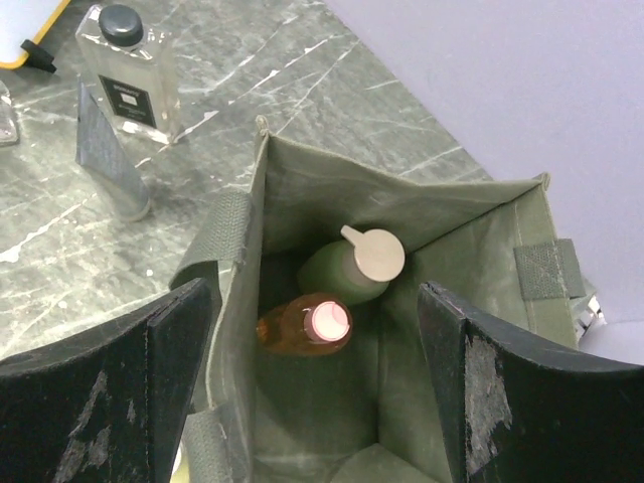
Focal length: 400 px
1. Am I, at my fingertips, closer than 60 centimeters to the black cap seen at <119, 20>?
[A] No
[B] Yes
[B]
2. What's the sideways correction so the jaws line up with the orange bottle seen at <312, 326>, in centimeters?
Left 1.0 centimeters.
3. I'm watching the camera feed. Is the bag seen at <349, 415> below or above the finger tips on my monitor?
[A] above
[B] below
[B]
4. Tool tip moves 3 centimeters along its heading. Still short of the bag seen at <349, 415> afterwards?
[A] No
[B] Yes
[B]
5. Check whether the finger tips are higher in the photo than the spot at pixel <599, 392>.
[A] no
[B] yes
[B]
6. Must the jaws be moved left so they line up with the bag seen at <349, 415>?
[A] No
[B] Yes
[A]
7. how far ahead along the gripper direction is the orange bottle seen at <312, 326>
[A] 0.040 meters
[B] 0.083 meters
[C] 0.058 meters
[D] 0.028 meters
[C]
